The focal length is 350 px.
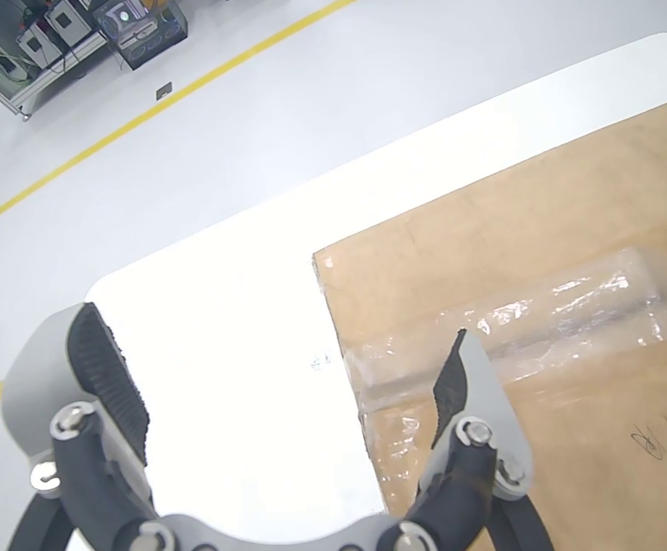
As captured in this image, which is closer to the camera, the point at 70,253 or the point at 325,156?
the point at 325,156

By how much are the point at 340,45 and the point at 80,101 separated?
2.017 metres

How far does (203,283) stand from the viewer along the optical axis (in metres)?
0.514

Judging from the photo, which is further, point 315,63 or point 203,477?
point 315,63

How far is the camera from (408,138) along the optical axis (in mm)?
525

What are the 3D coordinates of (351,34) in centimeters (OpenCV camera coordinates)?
(8.0, -114.3, 177.1)

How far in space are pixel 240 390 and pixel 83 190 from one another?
2.083 m

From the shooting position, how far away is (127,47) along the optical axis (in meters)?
2.248

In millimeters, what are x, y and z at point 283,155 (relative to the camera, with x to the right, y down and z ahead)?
(-211, -503, 1517)

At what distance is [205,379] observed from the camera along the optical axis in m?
0.437

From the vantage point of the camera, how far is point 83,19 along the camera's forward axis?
7.692 feet

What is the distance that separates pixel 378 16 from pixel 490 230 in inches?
76.12

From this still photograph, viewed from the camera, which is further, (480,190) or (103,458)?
(480,190)

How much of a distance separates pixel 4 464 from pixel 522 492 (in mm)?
1919

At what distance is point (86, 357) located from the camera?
79 millimetres

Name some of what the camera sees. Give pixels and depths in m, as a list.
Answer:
- box (560,337): 0.207 m

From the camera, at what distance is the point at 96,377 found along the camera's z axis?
0.260 ft

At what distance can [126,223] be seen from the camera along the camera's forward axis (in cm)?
163.2
